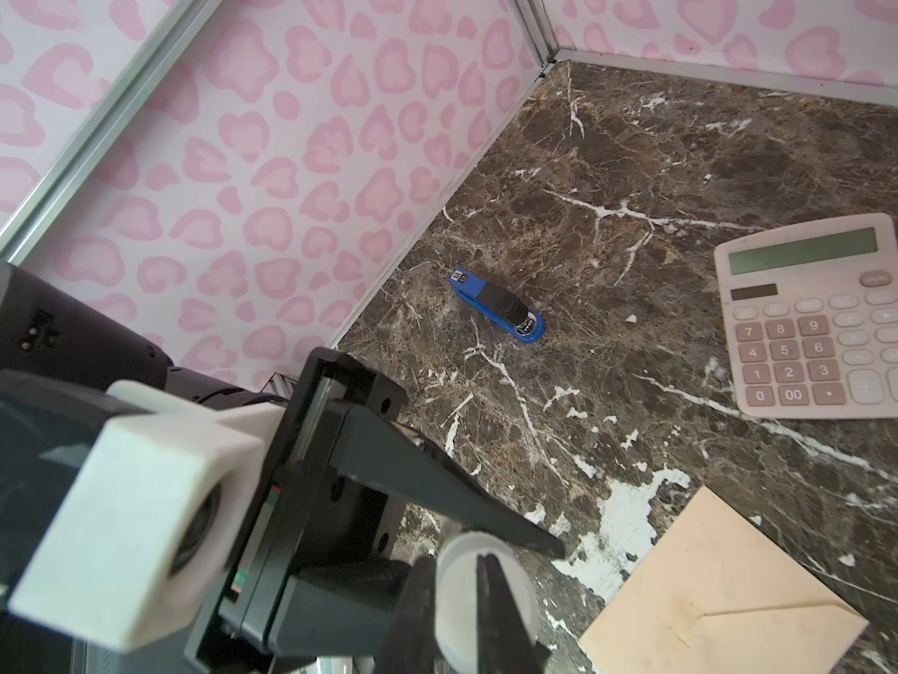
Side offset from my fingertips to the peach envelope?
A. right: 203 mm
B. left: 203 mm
A
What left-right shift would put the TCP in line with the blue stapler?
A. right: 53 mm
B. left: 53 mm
A
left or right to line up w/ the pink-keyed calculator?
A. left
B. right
B
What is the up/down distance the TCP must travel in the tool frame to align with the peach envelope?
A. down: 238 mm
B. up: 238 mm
A
